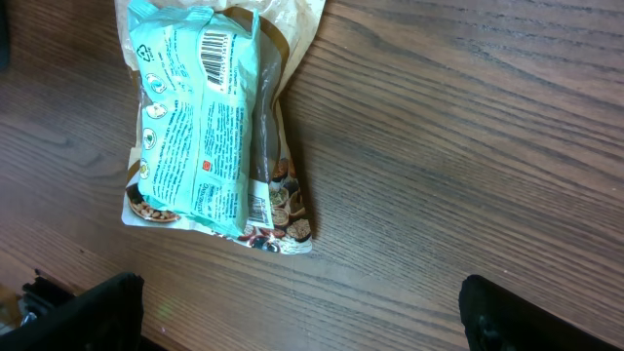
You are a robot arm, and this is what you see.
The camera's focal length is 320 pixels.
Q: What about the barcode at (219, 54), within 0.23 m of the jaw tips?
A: Yes.
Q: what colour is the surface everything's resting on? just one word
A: brown
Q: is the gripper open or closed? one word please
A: open
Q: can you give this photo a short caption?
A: two stacked packets on a wooden table
